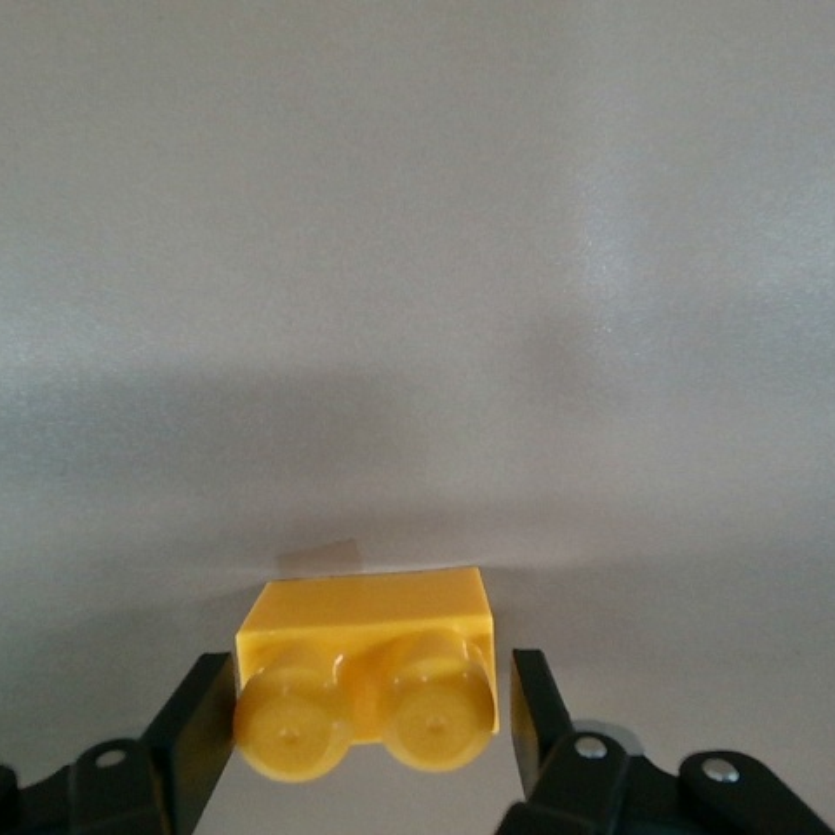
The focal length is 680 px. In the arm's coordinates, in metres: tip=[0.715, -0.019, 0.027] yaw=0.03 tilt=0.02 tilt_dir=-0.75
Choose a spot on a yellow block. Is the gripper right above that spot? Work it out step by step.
Yellow block: at (354, 660)
Where the gripper would land: (373, 680)
Offset right in the image ≈ -0.005 m
Offset up in the image ≈ 0.007 m
Image right, in the arm's axes = (cos(yaw), sin(yaw)) = (cos(0.03), sin(0.03)) = (1.000, 0.030)
Image up, in the arm's axes = (-sin(yaw), cos(yaw)) = (-0.030, 1.000)
Move = offset right × image right + offset up × image up = -0.005 × (1.000, 0.030) + 0.007 × (-0.030, 1.000) = (-0.005, 0.007) m
Goal = tip + move = (0.715, -0.019) + (-0.005, 0.007) = (0.710, -0.012) m
Length of the move = √((-0.005)² + 0.007²) = 0.009 m
Lined up (within 0.02 m)? 0.009 < 0.02, so yes
